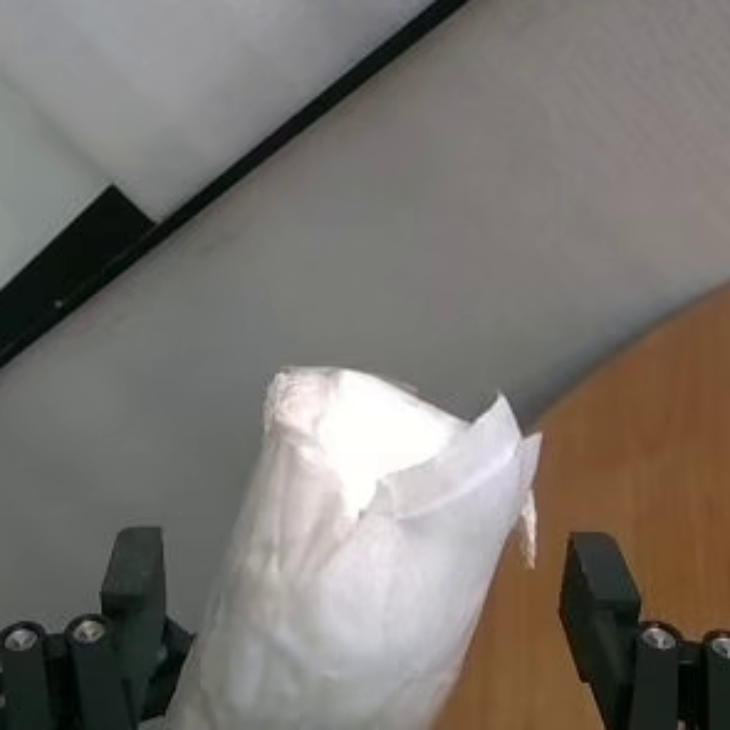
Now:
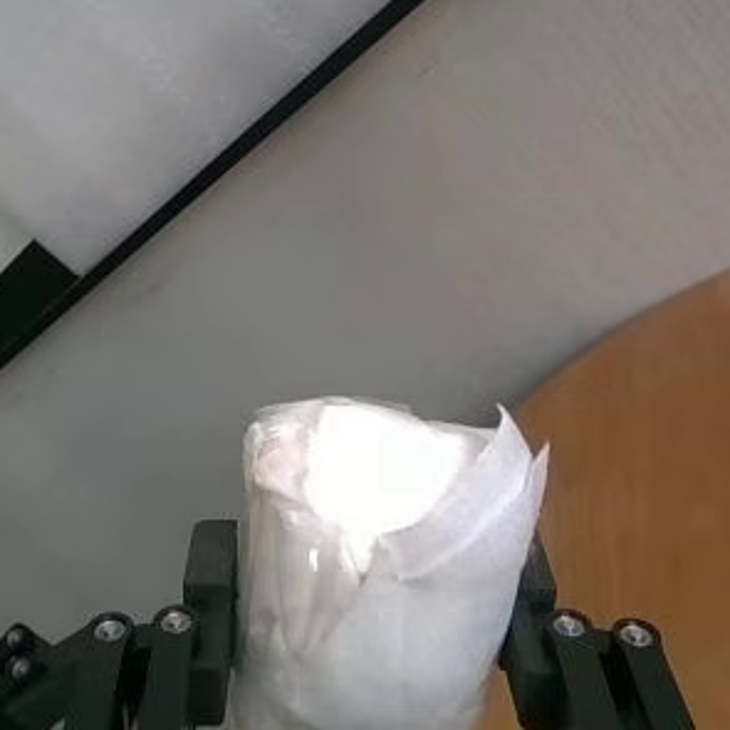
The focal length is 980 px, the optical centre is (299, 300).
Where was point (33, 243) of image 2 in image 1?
[111, 187]
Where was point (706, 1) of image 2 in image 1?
out of view
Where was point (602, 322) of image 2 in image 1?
[687, 291]
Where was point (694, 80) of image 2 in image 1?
out of view
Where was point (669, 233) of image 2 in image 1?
out of view
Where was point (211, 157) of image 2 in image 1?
[298, 106]
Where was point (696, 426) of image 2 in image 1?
out of view
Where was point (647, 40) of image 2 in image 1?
out of view
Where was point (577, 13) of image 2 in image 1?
out of view
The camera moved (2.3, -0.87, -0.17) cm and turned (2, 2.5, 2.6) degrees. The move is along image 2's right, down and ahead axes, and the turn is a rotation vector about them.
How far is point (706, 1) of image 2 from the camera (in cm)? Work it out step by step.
Same point in image 1: out of view, so can't triangulate
Depth ≈ 47.2 cm
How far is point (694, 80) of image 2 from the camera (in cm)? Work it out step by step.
Same point in image 1: out of view, so can't triangulate
Depth ≈ 50.1 cm
